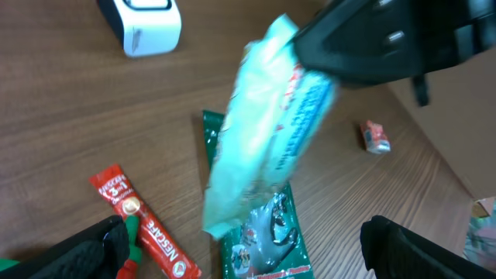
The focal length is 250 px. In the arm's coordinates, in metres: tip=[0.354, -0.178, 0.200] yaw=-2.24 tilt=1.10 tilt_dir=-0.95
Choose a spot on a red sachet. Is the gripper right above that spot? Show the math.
Red sachet: pixel (111, 182)
Spot straight below the gripper: (148, 271)
Gap right in the image ≈ -0.057 m
Gap up in the image ≈ 0.081 m
Image right, in the arm's axes = (cos(yaw), sin(yaw)) = (cos(-2.24), sin(-2.24)) = (-0.620, -0.784)
Image up, in the arm's axes = (-sin(yaw), cos(yaw)) = (0.784, -0.620)
Move = gap right × image right + gap up × image up = -0.057 × (-0.620, -0.784) + 0.081 × (0.784, -0.620) = (0.099, -0.006) m
Target = tip + move = (0.354, -0.178) + (0.099, -0.006) = (0.453, -0.184) m
Distance to move = √(0.099² + (-0.006)²) = 0.099 m
Lined up (within 0.02 m)? 0.099 ≥ 0.02, so no
